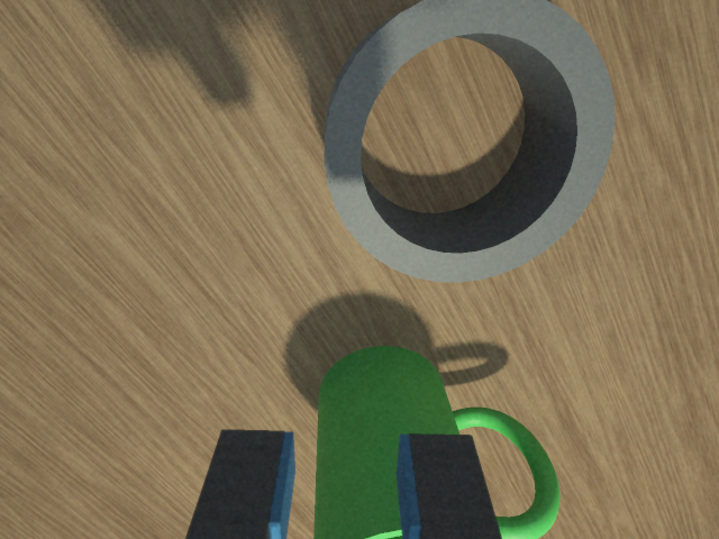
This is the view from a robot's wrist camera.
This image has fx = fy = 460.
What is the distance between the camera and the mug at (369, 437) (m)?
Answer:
Roughly 0.198m.
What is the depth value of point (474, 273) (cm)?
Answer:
18.4cm from the camera.
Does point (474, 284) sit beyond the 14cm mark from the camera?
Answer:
Yes
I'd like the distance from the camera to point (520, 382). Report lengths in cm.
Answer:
It's roughly 27.1cm from the lens.
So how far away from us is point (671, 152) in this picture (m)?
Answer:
Roughly 0.217m from the viewpoint.
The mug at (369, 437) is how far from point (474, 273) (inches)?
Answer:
Estimated: 3.3in.
